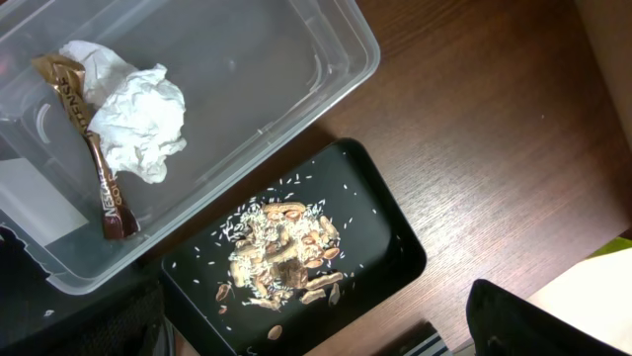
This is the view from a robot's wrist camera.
How far is the gold-brown wrapper near (62, 72) beyond where the jaws currently end, along the gripper axis in cm? Answer in a sentence.

To be level with the gold-brown wrapper near (62, 72), the gripper must still advance 21.0 centimetres.

Need the left-right offset of the black tray near (380, 246) wrt the fingertips. Measure in cm. Answer in a sentence.

Laterally, the black tray near (380, 246) lies away from the gripper tips by 8.2 centimetres to the right.

Along the gripper's pointing direction, how far is the fingertip plane from the black tray near (380, 246) in cm? Answer in a sentence.

The forward distance from the fingertips along the gripper's pointing direction to the black tray near (380, 246) is 25.6 centimetres.

How far must the end effector travel sideways and vertically to aim directly at the gold-brown wrapper near (62, 72) in cm? Answer in a sentence.

To aim the arm at the gold-brown wrapper near (62, 72), jog it 21.5 centimetres to the left and 4.0 centimetres up.

